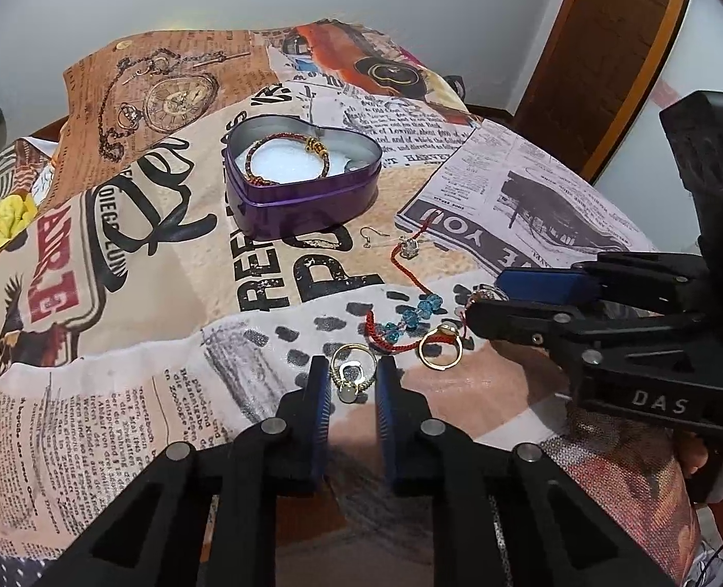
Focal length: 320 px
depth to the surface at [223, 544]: 4.2 cm
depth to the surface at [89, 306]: 13.7 cm
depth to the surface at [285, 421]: 8.3 cm
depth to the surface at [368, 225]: 19.0 cm
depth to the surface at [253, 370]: 11.4 cm
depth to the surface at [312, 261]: 15.6 cm
